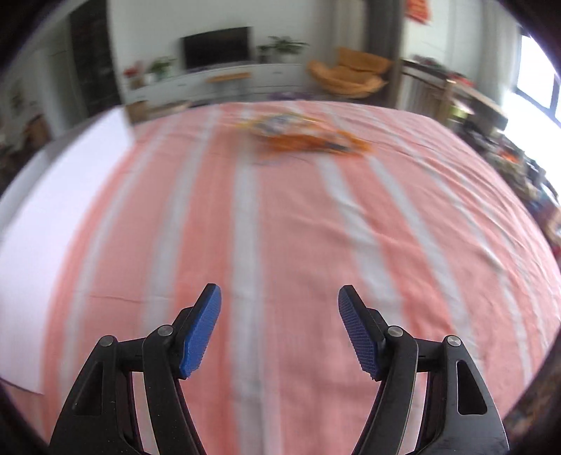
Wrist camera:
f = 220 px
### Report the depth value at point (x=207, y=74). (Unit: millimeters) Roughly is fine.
That's 2005 millimetres.

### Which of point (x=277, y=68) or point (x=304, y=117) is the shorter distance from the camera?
It looks like point (x=304, y=117) is nearer.

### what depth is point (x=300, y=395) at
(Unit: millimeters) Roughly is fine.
Its depth is about 114 millimetres.

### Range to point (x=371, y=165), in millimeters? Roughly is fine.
Depth: 287 millimetres.

